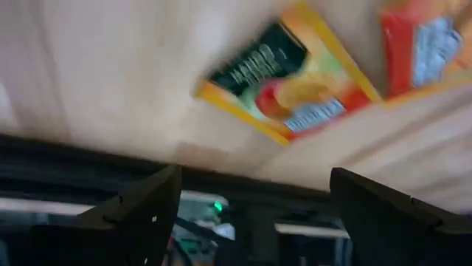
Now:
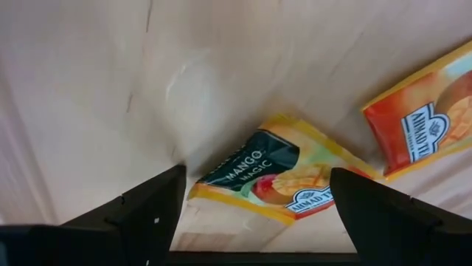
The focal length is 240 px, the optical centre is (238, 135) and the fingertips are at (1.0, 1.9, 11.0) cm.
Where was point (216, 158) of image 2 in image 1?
[226, 51]
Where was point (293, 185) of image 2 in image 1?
[295, 96]
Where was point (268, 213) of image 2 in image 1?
[265, 130]
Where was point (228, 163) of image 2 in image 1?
[236, 59]
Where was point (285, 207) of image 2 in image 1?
[282, 124]
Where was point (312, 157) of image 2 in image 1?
[319, 65]
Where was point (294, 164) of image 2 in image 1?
[301, 70]
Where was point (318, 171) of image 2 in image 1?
[322, 82]
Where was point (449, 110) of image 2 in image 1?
[464, 26]
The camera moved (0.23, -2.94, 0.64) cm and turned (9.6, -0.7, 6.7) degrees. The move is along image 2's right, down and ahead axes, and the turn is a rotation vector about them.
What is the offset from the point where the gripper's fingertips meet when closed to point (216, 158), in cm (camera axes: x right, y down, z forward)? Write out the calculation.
Same point in image 1: (226, 51)
Lens distortion: small
Corrected for the turn = (226, 51) rotated by (-9.6, 0.7, -6.7) degrees = (222, 96)
Shift in y = 96 − 158 = -62 px
Pixels from centre = 96 − 135 = -39 px
Depth = (focal length × move down − pixels from centre × move ahead) / shift = (240 × (-2.94) − (-39) × 0.64) / (-62) = (-705.6 − (-24.96)) / (-62) = -680.64 / (-62) = 11.0 cm
Right of the camera = (x − centre x) × depth / focal length = (216 − 238) × 11.0 / 240 = -1.0 cm
Down from the camera = (y − centre y) × depth / focal length = (158 − 135) × 11.0 / 240 = 1.1 cm
From the fingertips = (right, down, depth) − fingertips = (-1.0, 1.1, 11.0) − (1.0, 1.9, 11.0) = (-2.0, -0.8, 0.0) cm
Between the fingers? yes
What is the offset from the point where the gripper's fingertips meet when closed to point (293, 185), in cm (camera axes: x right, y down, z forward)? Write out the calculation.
Same point in image 1: (295, 96)
Lens distortion: small
Corrected for the turn = (295, 96) rotated by (-9.6, 0.7, -6.7) degrees = (295, 130)
Shift in y = 130 − 185 = -55 px
Pixels from centre = 130 − 135 = -5 px
Depth = (focal length × move down − pixels from centre × move ahead) / shift = (240 × (-2.94) − (-5) × 0.64) / (-55) = (-705.6 − (-3.2)) / (-55) = -702.4 / (-55) = 12.8 cm
Right of the camera = (x − centre x) × depth / focal length = (293 − 238) × 12.8 / 240 = 2.9 cm
Down from the camera = (y − centre y) × depth / focal length = (185 − 135) × 12.8 / 240 = 2.7 cm
From the fingertips = (right, down, depth) − fingertips = (2.9, 2.7, 12.8) − (1.0, 1.9, 11.0) = (1.9, 0.8, 1.8) cm
Between the fingers? maybe
